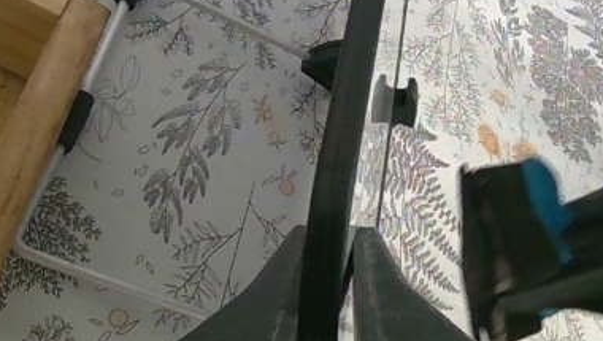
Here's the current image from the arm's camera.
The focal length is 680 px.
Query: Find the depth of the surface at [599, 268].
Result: approximately 18.8 cm
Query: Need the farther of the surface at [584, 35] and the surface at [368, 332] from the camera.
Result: the surface at [584, 35]
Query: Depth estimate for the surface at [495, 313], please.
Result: approximately 20.9 cm
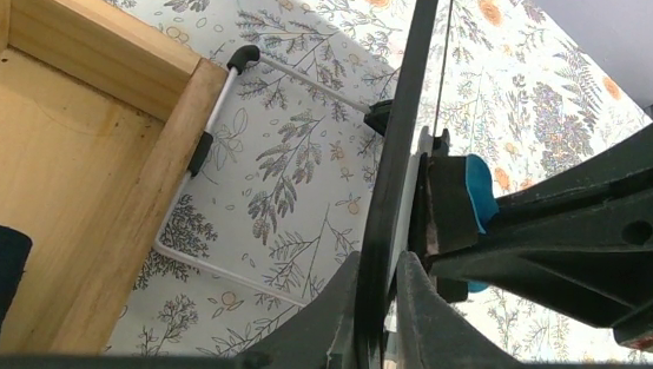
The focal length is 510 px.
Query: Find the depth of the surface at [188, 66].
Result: approximately 25.8 cm
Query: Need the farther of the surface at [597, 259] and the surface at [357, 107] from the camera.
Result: the surface at [357, 107]
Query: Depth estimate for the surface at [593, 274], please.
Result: approximately 17.5 cm
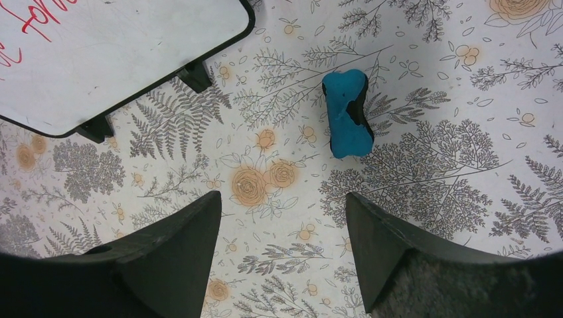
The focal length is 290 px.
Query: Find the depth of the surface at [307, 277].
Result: approximately 30.6 cm
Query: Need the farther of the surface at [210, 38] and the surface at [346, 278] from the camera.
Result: the surface at [346, 278]
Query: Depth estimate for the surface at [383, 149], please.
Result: approximately 25.8 cm
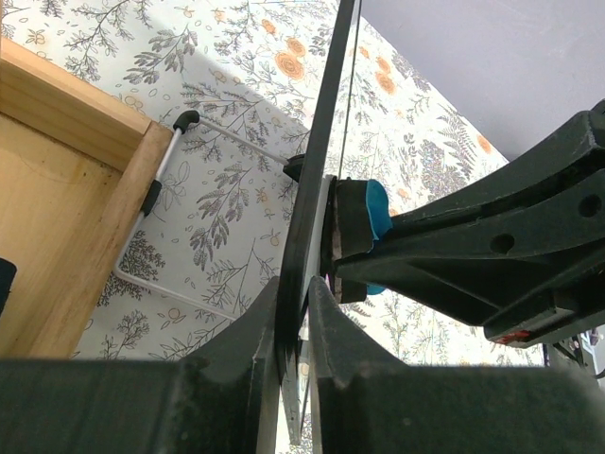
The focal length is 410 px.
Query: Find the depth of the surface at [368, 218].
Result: approximately 17.4 cm
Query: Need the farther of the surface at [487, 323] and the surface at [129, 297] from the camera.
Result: the surface at [129, 297]
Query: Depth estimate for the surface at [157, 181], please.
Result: approximately 29.2 cm
